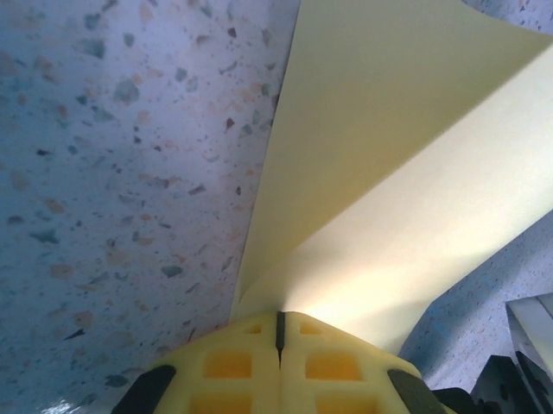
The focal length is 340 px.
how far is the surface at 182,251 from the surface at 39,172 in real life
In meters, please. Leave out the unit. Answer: 0.029
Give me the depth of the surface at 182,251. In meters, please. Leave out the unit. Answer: 0.068
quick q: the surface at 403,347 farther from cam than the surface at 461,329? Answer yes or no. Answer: no
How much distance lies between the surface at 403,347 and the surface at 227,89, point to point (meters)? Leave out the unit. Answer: 0.149
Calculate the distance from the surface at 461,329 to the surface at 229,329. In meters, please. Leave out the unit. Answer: 0.187
